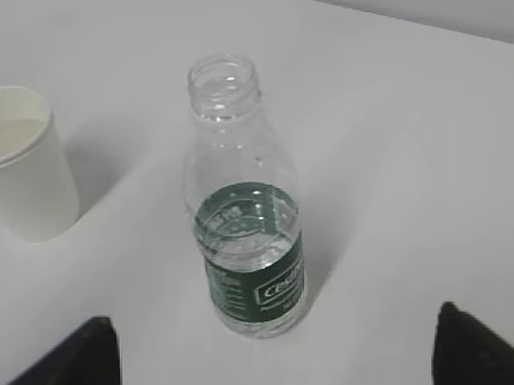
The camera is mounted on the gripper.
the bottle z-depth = 0.264 m
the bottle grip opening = 0.053 m
